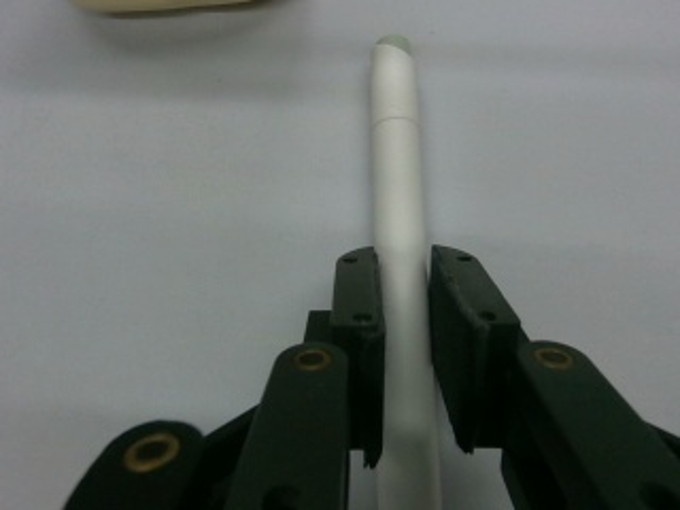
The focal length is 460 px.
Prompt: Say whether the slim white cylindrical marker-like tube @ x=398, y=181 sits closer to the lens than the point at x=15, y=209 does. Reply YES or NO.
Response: YES

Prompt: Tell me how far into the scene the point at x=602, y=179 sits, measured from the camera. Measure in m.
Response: 0.118

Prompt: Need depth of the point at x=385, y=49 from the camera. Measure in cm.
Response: 13.2

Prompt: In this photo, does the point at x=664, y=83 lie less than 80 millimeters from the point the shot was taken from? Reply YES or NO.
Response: NO

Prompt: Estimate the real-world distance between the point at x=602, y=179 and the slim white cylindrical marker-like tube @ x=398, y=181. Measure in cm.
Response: 6.0

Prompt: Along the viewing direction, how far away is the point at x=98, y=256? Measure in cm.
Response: 12.7

